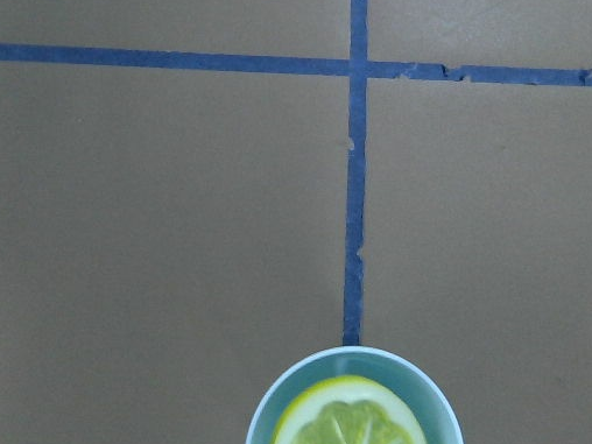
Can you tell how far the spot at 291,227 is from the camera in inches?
11.2
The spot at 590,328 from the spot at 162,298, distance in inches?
8.7
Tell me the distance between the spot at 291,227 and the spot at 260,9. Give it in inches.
4.9
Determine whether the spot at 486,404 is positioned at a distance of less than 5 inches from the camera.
no
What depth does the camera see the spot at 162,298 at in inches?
11.0
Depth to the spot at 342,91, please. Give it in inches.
11.6
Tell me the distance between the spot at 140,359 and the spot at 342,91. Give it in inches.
6.9
